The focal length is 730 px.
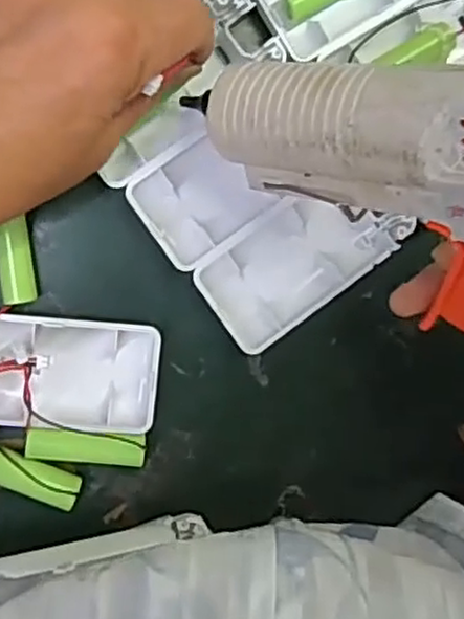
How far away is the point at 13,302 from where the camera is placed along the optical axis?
301 mm

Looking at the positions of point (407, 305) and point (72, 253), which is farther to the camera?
point (72, 253)

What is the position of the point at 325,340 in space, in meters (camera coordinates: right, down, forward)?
(0.041, 0.013, 0.336)

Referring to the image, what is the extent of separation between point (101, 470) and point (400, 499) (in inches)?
5.33

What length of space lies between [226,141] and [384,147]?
6.4 cm

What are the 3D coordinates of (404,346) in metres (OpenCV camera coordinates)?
(0.078, 0.015, 0.342)

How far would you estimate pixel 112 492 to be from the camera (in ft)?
1.080

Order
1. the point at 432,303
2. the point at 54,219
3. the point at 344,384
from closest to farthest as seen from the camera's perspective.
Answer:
the point at 432,303
the point at 54,219
the point at 344,384

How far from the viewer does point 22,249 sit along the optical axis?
300mm

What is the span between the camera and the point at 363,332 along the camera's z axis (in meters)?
0.336

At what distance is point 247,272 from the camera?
0.325 m

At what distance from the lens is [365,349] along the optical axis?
33.8 cm

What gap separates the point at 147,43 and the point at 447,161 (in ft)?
0.320

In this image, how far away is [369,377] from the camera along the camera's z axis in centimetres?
34.1

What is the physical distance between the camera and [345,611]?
280 mm

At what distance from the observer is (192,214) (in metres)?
0.313

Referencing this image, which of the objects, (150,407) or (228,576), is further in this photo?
(150,407)

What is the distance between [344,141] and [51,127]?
0.308ft

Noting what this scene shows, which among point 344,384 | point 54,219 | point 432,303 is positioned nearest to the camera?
point 432,303

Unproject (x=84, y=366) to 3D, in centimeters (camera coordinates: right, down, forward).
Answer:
(-6.4, 2.4, 32.0)

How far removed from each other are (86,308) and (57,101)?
5.23 inches

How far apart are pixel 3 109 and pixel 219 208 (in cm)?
13.3

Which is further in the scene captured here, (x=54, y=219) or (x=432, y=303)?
(x=54, y=219)
